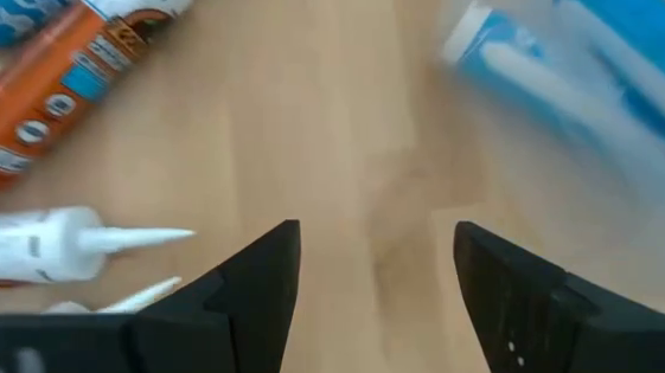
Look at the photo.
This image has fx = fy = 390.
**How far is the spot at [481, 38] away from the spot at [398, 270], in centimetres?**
18.9 cm

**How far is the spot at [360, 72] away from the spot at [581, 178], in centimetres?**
20.0 cm

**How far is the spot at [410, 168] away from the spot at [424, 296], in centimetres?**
10.1 cm

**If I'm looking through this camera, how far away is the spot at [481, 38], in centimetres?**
28.8 cm

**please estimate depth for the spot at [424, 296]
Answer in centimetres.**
29.8 cm

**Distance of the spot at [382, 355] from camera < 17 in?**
Yes

